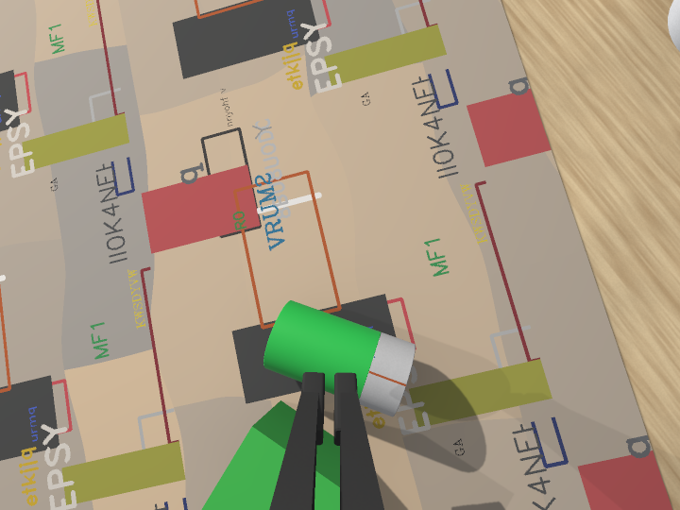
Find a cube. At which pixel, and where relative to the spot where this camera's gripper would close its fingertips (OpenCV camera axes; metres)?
[264, 464], offset (-0.025, 0.034, 0.005)

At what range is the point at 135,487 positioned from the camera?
204mm

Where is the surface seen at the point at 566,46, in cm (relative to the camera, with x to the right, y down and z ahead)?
(11.8, -10.9, 21.4)

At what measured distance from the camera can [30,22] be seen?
248mm

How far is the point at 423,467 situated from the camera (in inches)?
7.57

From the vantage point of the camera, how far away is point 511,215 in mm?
204

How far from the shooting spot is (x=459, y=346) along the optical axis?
19.8 cm

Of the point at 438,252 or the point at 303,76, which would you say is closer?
the point at 438,252

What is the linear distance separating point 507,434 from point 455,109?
0.163 m

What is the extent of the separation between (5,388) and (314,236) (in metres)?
0.184

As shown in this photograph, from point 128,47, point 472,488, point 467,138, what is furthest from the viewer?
point 128,47

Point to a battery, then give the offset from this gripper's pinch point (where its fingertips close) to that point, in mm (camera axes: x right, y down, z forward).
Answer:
(340, 352), offset (4, -5, 22)

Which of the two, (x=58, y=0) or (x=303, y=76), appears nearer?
(x=303, y=76)

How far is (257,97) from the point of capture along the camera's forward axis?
0.742ft

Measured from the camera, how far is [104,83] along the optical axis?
0.237 metres

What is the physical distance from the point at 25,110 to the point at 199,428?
0.683 feet

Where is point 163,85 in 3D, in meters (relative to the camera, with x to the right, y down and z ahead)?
(-0.100, -0.096, 0.233)

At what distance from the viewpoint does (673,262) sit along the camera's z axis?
0.195 metres

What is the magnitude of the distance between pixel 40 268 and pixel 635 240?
309 mm
